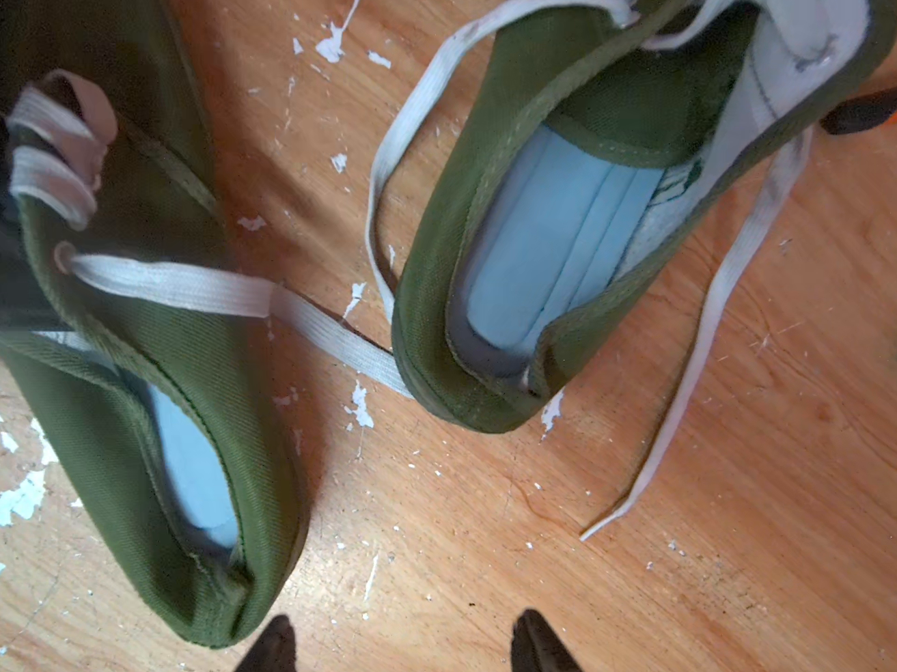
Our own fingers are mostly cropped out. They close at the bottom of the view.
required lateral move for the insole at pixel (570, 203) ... Right
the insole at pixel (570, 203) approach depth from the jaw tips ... 0.13 m
